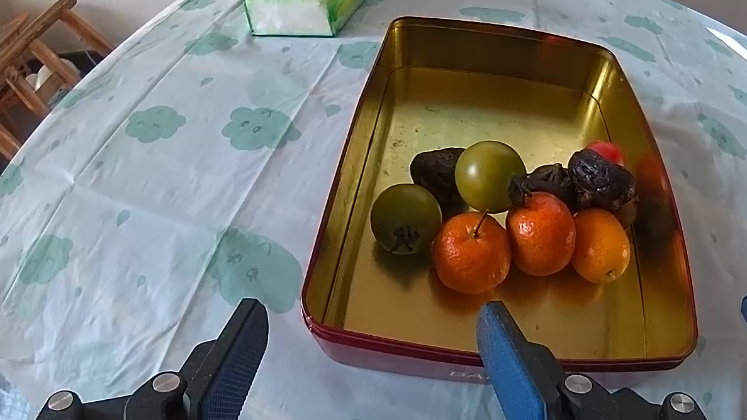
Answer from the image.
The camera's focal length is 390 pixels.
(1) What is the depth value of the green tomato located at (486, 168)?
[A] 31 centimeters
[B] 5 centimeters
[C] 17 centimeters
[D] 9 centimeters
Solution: C
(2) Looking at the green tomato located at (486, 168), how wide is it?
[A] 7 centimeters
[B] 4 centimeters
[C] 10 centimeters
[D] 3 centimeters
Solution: D
